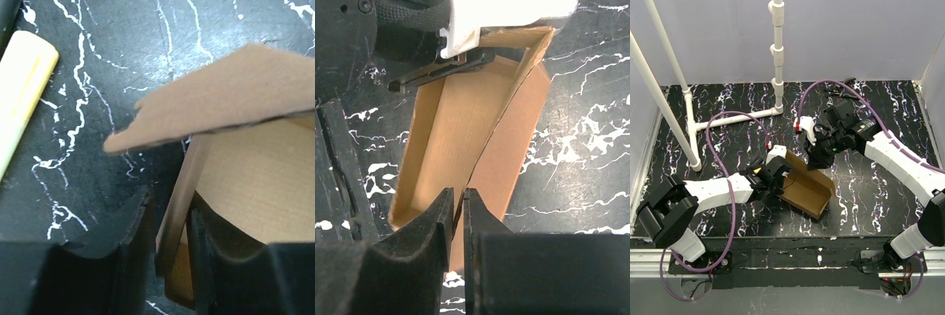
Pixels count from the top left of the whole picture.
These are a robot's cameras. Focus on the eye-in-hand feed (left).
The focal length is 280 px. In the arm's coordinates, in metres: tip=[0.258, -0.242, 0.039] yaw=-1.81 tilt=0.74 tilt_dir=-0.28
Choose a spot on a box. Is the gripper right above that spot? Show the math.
Box: at (306, 178)
Spot straight below the gripper: (167, 184)
Error right in the picture ~ 0.082 m
Error up in the picture ~ 0.006 m
Picture right, in the arm's axes = (cos(yaw), sin(yaw)) = (cos(-1.81), sin(-1.81)) = (-0.237, -0.972)
Picture up, in the arm's axes = (-sin(yaw), cos(yaw)) = (0.972, -0.237)
Move = error right * picture right + error up * picture up = 0.082 * (-0.237, -0.972) + 0.006 * (0.972, -0.237) = (-0.014, -0.081) m
Target = tip + move = (0.258, -0.242) + (-0.014, -0.081) = (0.244, -0.323) m
Distance to move = sqrt((-0.014)**2 + (-0.081)**2) = 0.082 m
Lined up (within 0.02 m)? 0.082 >= 0.02, so no
